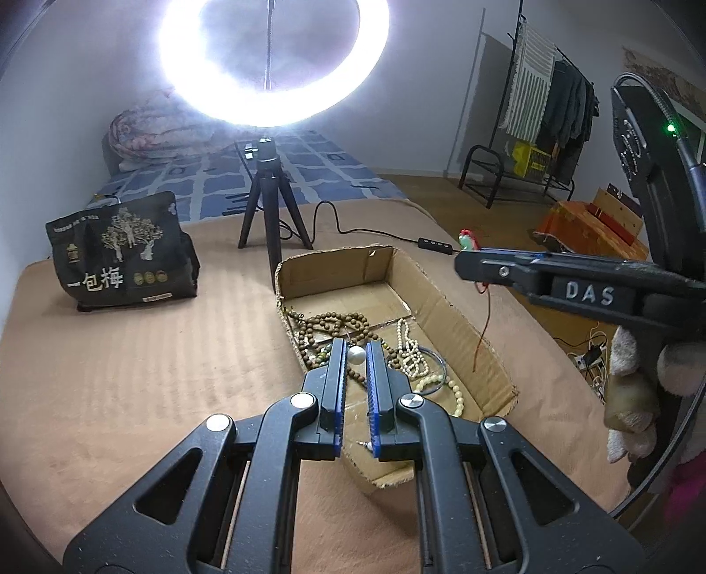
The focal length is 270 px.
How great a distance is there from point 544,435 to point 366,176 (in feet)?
2.59

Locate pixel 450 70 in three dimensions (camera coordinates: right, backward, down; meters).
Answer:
(0.680, -1.405, -1.460)

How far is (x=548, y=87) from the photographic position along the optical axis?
1247 millimetres

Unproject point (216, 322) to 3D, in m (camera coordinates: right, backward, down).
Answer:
(-0.170, -0.302, 0.054)

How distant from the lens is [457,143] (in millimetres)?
1862

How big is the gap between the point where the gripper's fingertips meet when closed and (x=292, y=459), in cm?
7.9

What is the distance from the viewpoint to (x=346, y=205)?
0.59 m

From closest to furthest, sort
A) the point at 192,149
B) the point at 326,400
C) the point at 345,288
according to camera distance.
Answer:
the point at 326,400, the point at 345,288, the point at 192,149

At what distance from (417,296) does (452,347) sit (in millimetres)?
79

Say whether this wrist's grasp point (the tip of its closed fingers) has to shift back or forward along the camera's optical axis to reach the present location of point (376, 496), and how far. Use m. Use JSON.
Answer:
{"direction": "forward", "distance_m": 0.048}

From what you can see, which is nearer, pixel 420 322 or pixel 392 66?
pixel 420 322

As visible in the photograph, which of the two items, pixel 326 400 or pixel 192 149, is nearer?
pixel 326 400

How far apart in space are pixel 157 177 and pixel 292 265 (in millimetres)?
730

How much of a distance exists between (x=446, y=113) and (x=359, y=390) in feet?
6.68

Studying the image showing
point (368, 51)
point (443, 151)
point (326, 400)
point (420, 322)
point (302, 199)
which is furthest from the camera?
point (443, 151)

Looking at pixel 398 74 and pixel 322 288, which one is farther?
pixel 398 74

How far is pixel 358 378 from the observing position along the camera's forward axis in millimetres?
264

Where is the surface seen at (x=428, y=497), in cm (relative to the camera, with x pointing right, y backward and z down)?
(1.6, -4.2, 4.6)

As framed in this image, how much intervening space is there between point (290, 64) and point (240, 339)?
12.63 inches

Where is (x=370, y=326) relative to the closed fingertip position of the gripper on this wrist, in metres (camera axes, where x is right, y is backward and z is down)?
(0.020, -0.194, 0.023)

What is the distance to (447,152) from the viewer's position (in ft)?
6.20

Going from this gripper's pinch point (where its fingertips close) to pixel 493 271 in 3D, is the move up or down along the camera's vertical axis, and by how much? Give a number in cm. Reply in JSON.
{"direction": "up", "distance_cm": 3.9}

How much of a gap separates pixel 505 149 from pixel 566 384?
2214 millimetres

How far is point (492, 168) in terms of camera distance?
5.382ft

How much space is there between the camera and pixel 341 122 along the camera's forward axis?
4.818ft

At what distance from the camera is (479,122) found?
1.77 metres

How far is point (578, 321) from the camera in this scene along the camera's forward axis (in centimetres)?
88.1
